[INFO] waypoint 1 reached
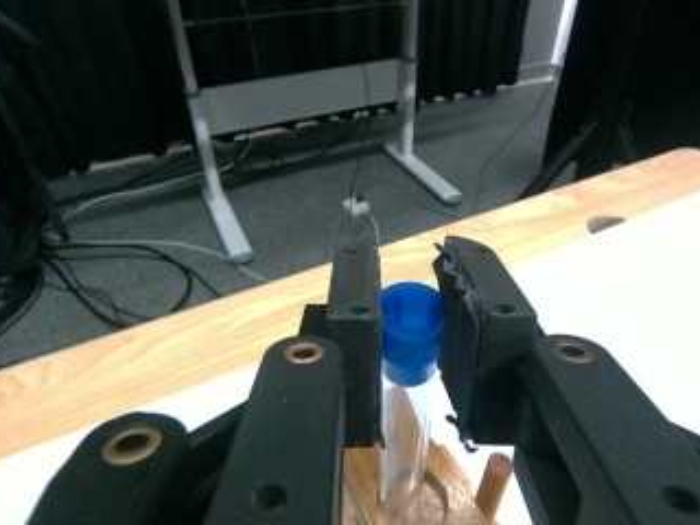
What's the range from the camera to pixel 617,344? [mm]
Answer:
313
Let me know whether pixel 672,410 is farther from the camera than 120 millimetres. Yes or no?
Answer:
Yes
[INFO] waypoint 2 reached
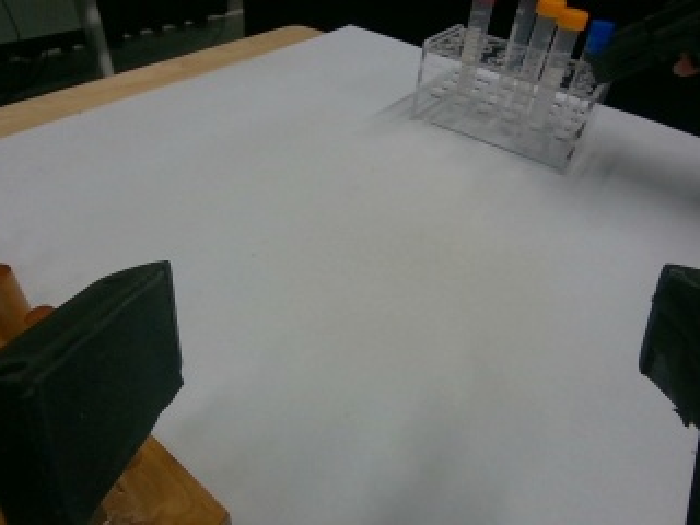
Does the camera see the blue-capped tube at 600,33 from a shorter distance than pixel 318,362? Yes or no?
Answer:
No
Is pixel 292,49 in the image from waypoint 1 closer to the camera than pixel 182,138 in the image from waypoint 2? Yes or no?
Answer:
No
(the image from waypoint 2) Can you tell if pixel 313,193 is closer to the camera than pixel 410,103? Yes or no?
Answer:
Yes
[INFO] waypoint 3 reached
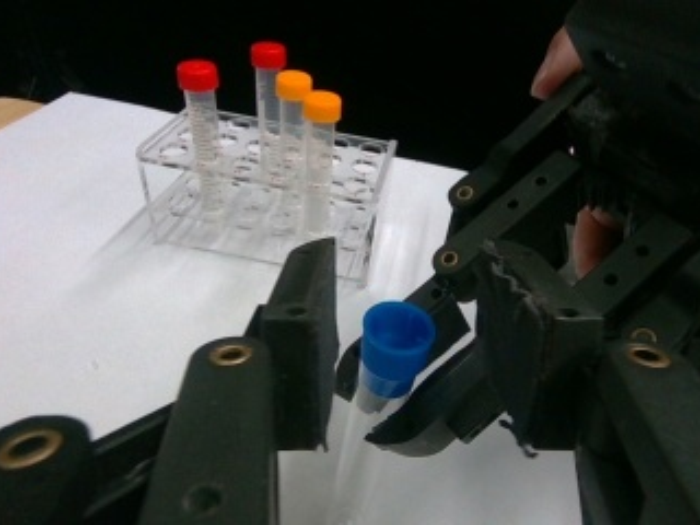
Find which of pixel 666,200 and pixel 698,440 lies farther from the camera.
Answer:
pixel 666,200
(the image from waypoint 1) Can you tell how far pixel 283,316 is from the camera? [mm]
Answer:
371
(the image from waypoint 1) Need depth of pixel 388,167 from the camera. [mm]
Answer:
1866
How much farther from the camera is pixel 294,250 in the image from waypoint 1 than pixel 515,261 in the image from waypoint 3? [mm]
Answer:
1376
